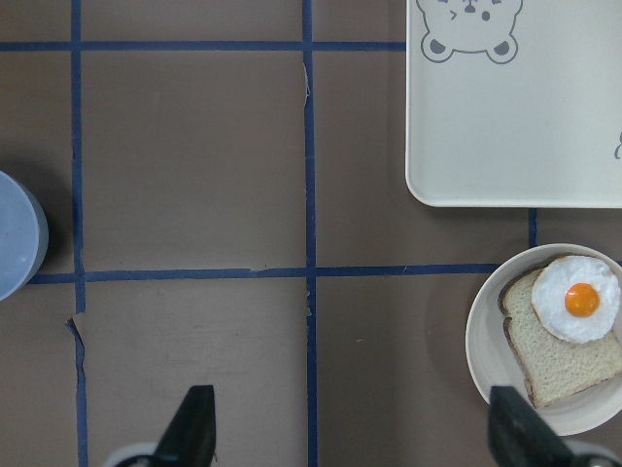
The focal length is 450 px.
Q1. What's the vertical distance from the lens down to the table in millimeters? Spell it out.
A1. Four hundred seventy-eight millimetres.

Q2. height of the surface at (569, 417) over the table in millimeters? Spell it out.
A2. Fifteen millimetres.

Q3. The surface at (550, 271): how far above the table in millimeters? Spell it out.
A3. Twenty-four millimetres.

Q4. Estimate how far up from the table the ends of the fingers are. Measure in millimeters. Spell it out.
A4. Three hundred eighteen millimetres.

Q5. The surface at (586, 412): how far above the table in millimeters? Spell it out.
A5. Seventeen millimetres.

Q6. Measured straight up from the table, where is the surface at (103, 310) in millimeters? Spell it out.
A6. Zero millimetres.

